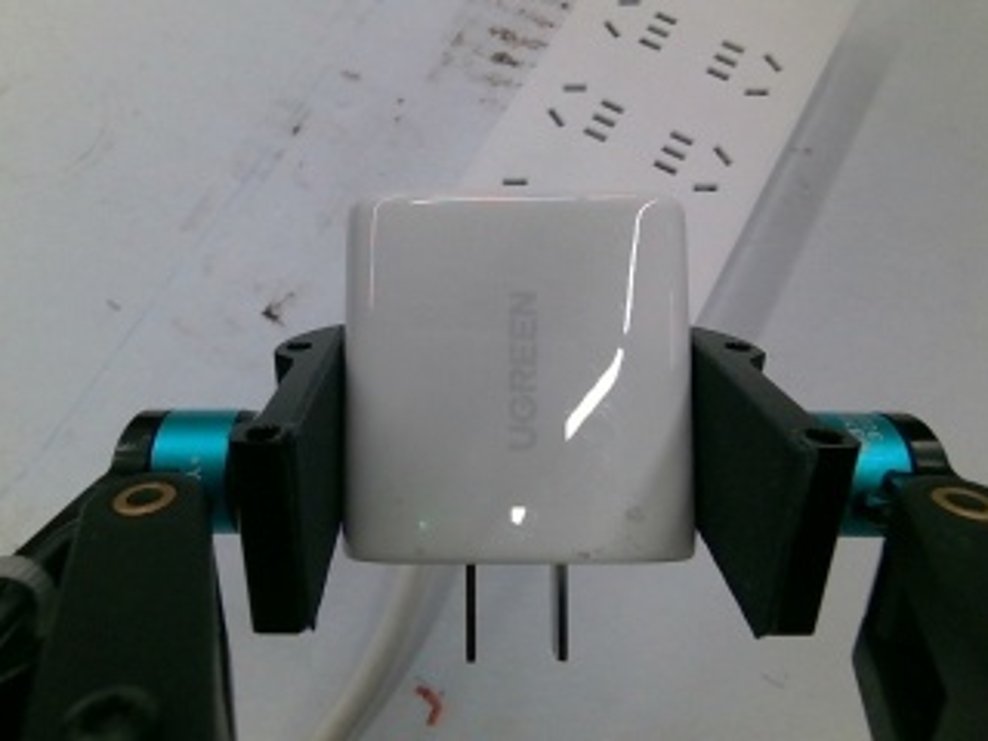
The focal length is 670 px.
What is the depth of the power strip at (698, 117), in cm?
22.4
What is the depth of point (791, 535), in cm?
6.3
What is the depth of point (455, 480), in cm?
7.8
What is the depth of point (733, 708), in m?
0.196
